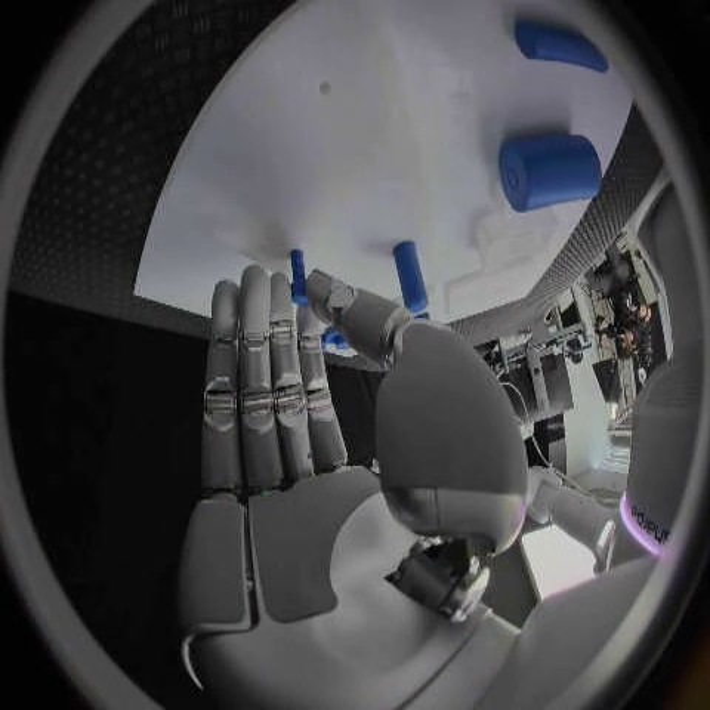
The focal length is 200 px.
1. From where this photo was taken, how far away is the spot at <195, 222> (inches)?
3.3
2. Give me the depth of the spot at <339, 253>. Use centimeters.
14.2
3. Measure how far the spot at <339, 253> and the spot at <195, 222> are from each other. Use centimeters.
9.9
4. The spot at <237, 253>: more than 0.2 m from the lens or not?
Nope
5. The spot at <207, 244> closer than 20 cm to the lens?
Yep
